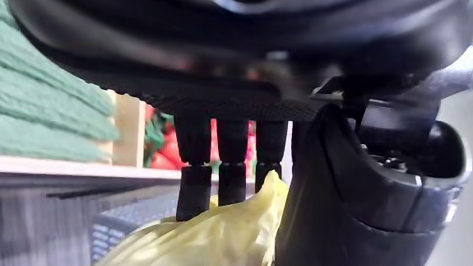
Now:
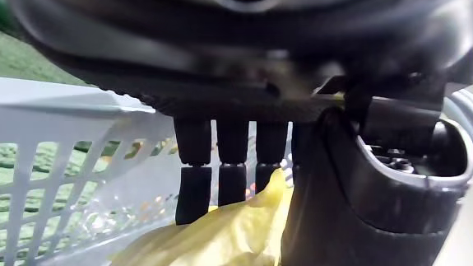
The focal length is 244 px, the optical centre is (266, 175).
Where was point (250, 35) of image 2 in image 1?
on the gripper
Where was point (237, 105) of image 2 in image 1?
on the gripper
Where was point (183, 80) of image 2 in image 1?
on the gripper
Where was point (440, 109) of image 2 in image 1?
on the gripper
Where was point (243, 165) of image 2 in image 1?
on the gripper
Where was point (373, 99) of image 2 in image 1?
on the gripper
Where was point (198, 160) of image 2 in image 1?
on the gripper
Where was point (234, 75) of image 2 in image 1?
on the gripper
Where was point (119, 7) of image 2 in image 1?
on the gripper
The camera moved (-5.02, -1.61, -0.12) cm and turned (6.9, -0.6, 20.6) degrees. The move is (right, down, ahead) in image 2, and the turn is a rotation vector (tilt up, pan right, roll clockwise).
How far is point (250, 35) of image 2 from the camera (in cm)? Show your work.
In image 1: it moves with the camera, so can't triangulate
Depth by eye: about 4.2 cm
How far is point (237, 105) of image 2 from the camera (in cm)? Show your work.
In image 1: it moves with the camera, so can't triangulate
Depth by eye: about 8.1 cm
